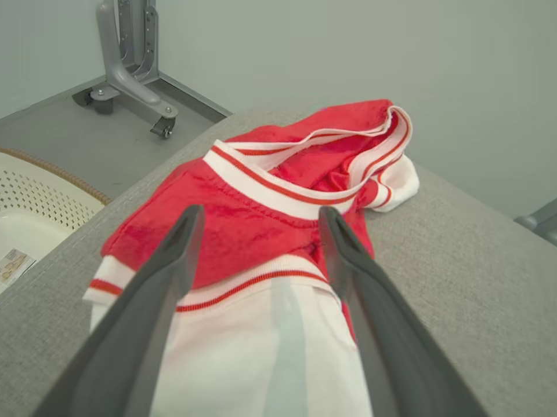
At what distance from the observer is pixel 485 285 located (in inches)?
9.93

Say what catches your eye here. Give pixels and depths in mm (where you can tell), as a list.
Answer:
- wheeled metal stand (130, 63)
- garment (253, 231): 158 mm

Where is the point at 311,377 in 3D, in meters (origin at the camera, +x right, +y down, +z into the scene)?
(0.013, 0.069, 0.118)

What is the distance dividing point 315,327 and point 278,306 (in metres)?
0.019

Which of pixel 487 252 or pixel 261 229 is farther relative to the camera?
pixel 487 252

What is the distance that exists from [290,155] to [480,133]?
0.494m

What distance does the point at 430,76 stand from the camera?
51.8 centimetres

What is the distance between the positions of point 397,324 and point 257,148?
0.151 meters

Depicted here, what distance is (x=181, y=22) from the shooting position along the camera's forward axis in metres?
0.653

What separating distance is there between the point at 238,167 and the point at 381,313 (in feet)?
0.406

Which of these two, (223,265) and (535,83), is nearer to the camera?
(223,265)

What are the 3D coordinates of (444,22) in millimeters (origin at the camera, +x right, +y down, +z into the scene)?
(270, -304, 464)

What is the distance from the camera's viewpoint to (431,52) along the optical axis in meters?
0.497

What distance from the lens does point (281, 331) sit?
5.02 inches

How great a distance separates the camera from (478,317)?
227mm

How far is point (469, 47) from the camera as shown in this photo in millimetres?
471

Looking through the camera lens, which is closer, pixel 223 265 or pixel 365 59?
pixel 223 265

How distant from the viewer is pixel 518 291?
0.854 feet
